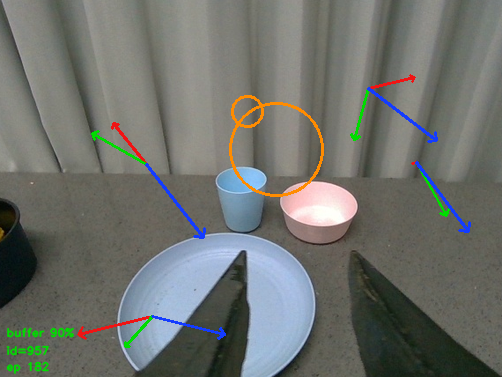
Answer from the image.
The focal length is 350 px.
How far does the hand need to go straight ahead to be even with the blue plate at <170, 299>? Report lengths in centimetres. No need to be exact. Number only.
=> 23
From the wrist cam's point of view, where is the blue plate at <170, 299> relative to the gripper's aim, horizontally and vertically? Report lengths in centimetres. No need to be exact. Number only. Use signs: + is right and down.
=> [-12, 28]
